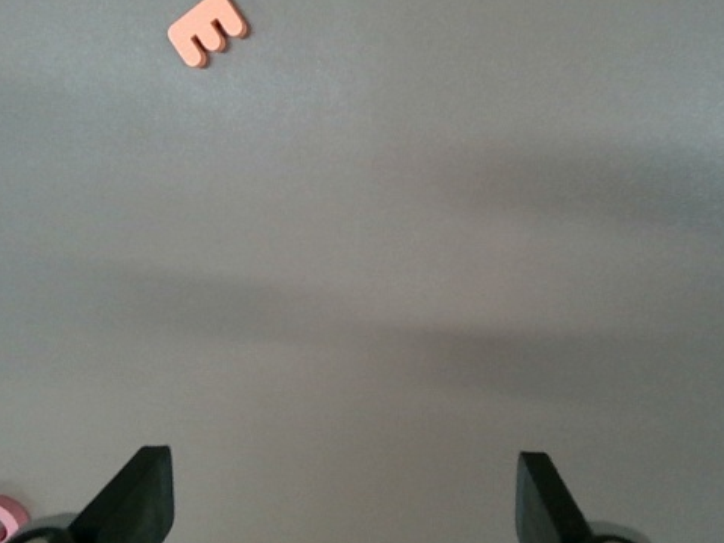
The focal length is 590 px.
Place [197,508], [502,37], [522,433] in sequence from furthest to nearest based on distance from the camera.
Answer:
[197,508] → [522,433] → [502,37]

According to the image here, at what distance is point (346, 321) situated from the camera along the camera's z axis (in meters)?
0.293

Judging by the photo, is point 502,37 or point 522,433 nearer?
point 502,37

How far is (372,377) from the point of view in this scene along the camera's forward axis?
11.75 inches

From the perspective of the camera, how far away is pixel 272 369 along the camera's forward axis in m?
0.303

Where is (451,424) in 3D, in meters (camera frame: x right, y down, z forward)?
(0.046, 0.078, 0.300)

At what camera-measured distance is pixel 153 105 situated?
0.278 metres

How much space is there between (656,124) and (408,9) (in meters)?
0.122

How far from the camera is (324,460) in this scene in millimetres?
312

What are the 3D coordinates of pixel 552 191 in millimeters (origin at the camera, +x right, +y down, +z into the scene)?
(88, -37, 267)

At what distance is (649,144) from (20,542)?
0.265 m

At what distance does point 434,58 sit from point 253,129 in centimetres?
9.0

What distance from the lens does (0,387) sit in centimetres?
32.3

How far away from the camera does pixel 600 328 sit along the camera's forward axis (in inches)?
11.02

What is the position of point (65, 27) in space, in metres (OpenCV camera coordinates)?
(-0.139, -0.114, 0.274)

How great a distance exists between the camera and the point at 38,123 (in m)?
0.286

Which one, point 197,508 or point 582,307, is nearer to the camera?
point 582,307

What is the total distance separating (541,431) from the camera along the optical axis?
11.64 inches

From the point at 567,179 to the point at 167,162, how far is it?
19.0 centimetres

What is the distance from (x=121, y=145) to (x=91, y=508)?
8.09 inches

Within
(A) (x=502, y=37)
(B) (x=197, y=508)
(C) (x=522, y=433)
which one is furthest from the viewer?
(B) (x=197, y=508)

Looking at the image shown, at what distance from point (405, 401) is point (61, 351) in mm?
183

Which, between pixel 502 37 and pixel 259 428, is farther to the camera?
pixel 259 428
